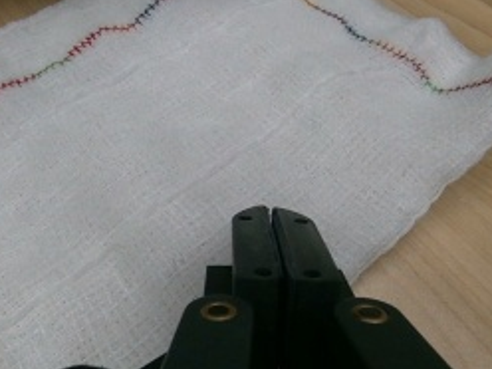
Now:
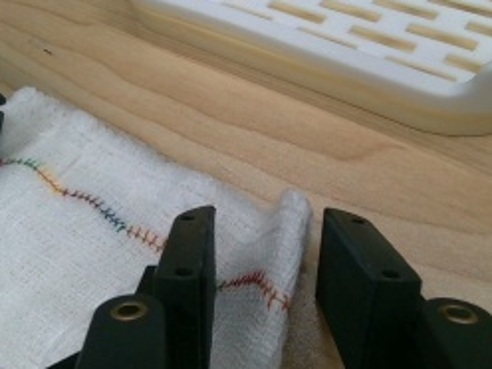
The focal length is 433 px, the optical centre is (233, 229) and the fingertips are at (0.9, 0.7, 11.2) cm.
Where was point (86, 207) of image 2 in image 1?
[334, 22]
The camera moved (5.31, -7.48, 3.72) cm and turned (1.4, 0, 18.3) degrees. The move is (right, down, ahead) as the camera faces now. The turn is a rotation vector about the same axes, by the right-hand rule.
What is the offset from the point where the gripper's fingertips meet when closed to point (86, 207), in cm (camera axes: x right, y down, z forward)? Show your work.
Same point in image 1: (334, 22)
Lens distortion: small
Corrected for the turn = (334, 22) rotated by (-1.4, 0, -18.3) degrees = (265, 14)
Parallax in y = 14 − 207 = -193 px
Pixels from centre = 14 − 229 = -215 px
Depth = (focal length × move down − pixels from centre × move ahead) / parallax = (433 × (-7.48) − (-215) × 3.72) / (-193) = (-3238.84 − (-799.8)) / (-193) = -2439.04 / (-193) = 12.6 cm
Right of the camera = (x − centre x) × depth / focal length = (86 − 233) × 12.6 / 433 = -4.3 cm
Down from the camera = (y − centre y) × depth / focal length = (207 − 229) × 12.6 / 433 = -0.6 cm
From the fingertips = (right, down, depth) − fingertips = (-4.3, -0.6, 12.6) − (0.9, 0.7, 11.2) = (-5.2, -1.3, 1.4) cm
Between the fingers? no
